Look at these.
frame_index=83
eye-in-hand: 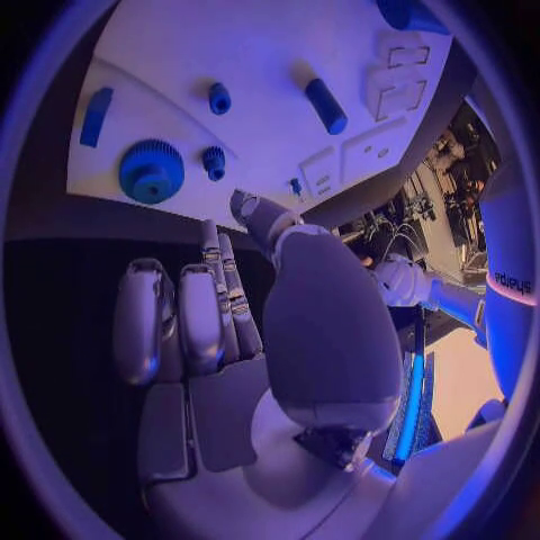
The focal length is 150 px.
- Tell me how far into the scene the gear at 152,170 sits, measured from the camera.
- Around 90 millimeters
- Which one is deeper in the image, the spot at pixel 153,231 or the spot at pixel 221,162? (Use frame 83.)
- The spot at pixel 153,231
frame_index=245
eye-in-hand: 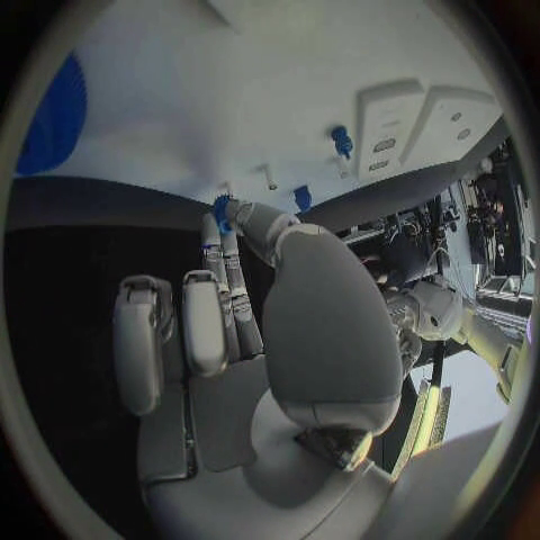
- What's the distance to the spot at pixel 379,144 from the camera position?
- Around 99 millimeters
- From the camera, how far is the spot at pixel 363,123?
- Around 78 millimeters
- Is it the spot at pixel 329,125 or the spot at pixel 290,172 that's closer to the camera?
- The spot at pixel 329,125
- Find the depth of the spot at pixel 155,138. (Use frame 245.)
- Around 64 millimeters
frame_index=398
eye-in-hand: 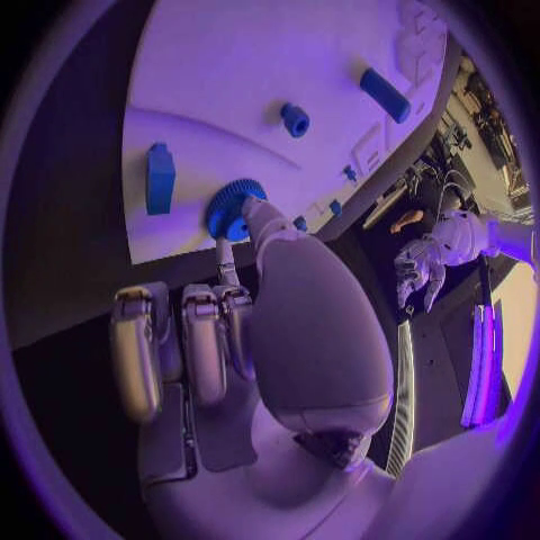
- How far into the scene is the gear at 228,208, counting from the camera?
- Around 121 millimeters
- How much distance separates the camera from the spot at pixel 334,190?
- Around 231 millimeters
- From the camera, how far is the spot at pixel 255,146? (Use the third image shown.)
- Around 93 millimeters
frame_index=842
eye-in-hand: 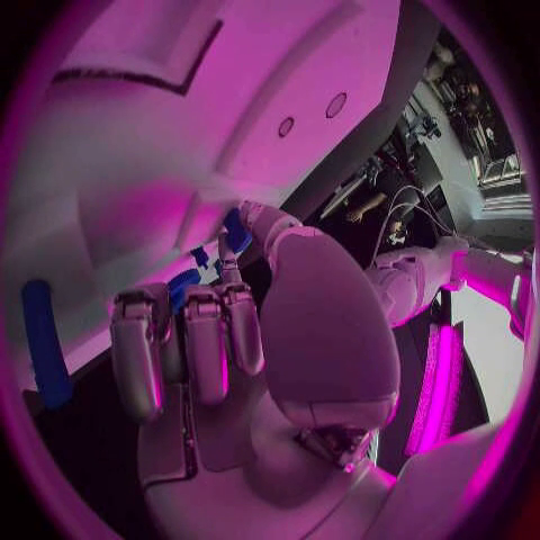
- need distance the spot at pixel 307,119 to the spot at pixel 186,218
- Around 100 millimeters
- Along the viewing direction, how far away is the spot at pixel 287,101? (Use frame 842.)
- Around 61 millimeters
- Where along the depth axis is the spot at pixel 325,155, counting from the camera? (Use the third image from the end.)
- Around 125 millimeters
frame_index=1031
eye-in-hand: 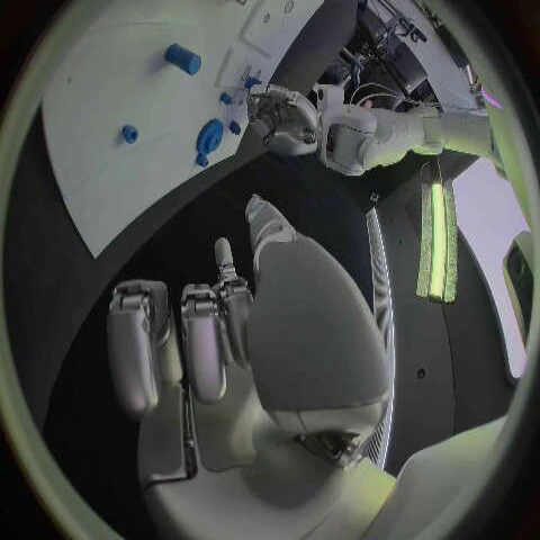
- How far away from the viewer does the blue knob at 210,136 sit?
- Around 217 millimeters
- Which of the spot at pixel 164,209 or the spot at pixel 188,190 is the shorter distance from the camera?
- The spot at pixel 164,209
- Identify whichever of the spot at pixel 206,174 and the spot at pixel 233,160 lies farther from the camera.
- The spot at pixel 233,160
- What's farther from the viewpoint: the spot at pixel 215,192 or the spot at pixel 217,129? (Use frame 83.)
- The spot at pixel 215,192
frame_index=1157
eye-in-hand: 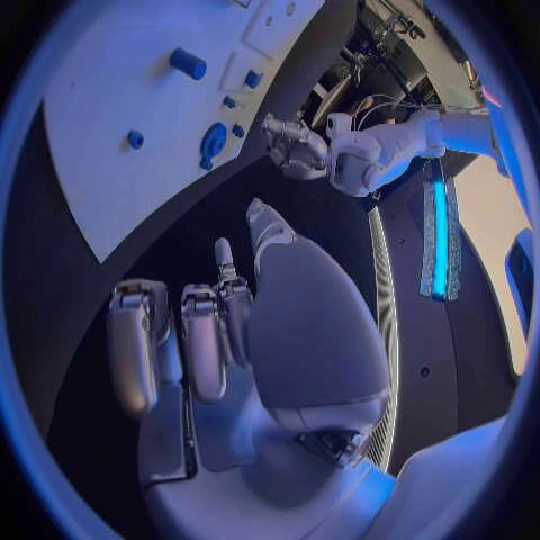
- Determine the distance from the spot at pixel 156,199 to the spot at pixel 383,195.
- Around 3069 millimeters
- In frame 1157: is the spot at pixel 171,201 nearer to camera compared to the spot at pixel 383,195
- Yes
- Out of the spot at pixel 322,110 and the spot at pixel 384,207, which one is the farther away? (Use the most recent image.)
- The spot at pixel 384,207
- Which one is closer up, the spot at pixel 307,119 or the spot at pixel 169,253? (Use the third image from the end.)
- The spot at pixel 307,119
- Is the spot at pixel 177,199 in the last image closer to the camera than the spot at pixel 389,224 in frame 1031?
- Yes
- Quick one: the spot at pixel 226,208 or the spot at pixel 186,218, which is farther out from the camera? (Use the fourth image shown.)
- The spot at pixel 226,208
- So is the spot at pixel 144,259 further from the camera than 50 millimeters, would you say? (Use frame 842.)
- Yes
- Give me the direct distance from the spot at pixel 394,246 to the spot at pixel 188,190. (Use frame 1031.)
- Around 2233 millimeters
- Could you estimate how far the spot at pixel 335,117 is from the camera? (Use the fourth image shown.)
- Around 96 millimeters
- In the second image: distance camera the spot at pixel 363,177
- Around 163 millimeters
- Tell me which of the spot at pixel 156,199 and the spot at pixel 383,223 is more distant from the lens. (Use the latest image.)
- The spot at pixel 383,223
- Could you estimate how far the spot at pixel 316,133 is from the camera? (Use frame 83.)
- Around 133 millimeters
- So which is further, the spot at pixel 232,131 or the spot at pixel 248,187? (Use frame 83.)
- The spot at pixel 248,187
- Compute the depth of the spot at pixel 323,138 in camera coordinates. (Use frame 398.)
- Around 111 millimeters
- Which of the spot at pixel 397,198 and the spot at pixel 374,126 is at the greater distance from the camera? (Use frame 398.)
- The spot at pixel 397,198
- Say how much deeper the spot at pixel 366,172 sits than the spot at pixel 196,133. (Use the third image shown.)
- Around 152 millimeters
